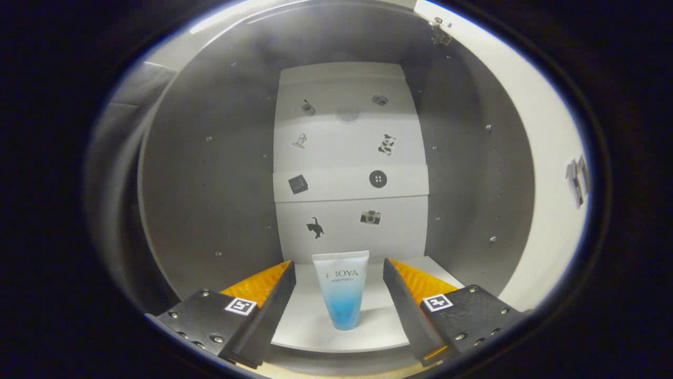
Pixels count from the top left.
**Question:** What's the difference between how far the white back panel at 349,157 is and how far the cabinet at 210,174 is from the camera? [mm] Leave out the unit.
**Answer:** 206

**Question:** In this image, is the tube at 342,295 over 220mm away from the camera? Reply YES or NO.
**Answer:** NO

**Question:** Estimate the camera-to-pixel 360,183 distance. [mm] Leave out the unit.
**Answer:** 387

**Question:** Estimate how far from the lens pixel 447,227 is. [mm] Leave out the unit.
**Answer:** 298

